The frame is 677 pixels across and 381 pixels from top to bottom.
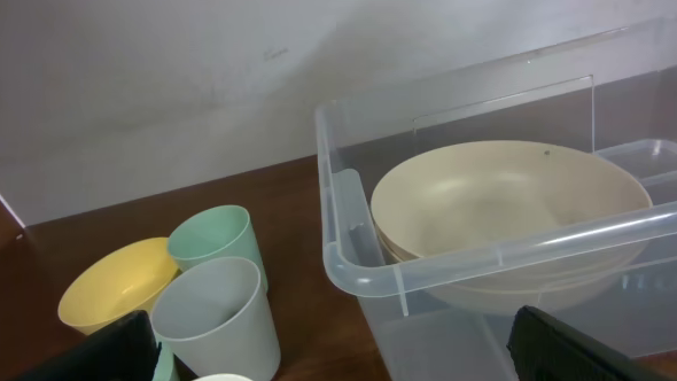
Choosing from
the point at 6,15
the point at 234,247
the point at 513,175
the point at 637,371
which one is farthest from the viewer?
the point at 6,15

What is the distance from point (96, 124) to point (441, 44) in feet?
1.783

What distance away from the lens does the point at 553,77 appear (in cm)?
38.1

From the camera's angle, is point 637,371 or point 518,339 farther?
point 518,339

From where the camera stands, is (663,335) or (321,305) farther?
(321,305)

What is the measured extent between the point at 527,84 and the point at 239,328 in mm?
356

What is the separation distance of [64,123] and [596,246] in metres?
0.694

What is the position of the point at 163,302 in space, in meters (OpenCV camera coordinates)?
(-0.121, 0.077, 0.255)

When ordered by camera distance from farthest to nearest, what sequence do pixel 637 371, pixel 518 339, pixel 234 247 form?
pixel 234 247
pixel 518 339
pixel 637 371

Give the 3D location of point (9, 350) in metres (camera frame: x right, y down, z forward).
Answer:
(-0.343, 0.167, 0.381)

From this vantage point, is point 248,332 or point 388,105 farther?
point 388,105

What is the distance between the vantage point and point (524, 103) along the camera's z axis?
1.287 feet

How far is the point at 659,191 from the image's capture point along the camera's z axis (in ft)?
1.169

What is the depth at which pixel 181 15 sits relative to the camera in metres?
0.516

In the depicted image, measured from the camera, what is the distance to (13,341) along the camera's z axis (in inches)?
15.47

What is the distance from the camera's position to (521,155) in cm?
36.6

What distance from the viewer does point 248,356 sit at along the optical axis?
0.814 feet

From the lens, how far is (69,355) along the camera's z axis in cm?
6.8

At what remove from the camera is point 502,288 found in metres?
0.184

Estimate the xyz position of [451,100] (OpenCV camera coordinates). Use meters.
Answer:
(0.116, -0.093, 0.386)

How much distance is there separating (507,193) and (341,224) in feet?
0.717

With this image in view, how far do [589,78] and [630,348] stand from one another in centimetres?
27.6

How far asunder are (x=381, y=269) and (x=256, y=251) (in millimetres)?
187
